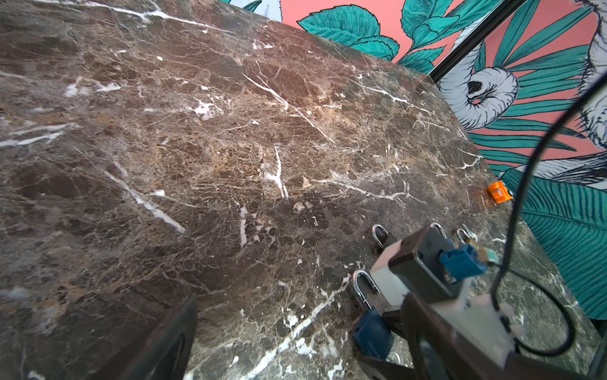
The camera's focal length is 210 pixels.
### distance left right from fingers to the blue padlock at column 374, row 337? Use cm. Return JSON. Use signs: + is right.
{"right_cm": 7.9}

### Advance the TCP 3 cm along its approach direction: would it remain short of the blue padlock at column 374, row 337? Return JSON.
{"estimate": true}

